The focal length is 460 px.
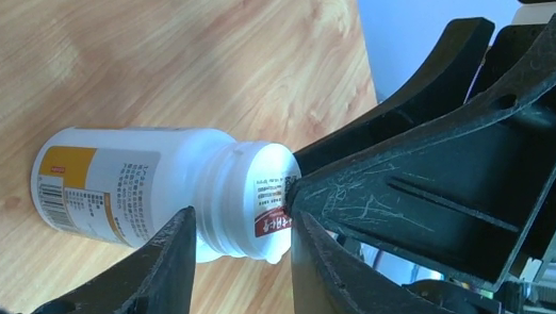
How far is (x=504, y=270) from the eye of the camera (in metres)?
0.168

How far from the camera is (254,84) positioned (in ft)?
1.106

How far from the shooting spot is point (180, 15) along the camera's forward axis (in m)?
0.266

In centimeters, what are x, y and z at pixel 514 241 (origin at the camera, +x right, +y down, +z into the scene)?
(8.3, 3.0, 16.7)

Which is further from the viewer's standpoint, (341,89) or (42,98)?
(341,89)

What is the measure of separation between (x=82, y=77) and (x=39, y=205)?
6.3cm

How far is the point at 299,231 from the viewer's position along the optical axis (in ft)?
0.417

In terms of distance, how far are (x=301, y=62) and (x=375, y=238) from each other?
0.852 feet

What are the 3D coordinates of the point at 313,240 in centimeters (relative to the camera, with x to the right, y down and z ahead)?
(0.9, 2.1, 11.6)

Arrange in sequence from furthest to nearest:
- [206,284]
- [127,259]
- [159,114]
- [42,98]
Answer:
[206,284] → [159,114] → [42,98] → [127,259]

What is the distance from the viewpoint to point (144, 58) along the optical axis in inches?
9.55

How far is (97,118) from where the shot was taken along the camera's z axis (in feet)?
0.715

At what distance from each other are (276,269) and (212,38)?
19.3 centimetres

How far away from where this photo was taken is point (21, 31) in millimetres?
183

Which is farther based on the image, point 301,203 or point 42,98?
point 42,98

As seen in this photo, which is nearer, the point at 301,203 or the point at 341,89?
the point at 301,203

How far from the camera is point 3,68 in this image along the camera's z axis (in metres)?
0.177

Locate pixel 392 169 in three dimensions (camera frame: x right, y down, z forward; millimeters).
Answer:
(40, 5, 164)

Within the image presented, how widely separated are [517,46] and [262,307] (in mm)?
258

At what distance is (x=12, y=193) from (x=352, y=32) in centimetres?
39.6

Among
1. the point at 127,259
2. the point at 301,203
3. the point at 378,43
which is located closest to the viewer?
the point at 127,259

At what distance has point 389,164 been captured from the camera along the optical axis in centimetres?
16.3

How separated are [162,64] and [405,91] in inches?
5.19
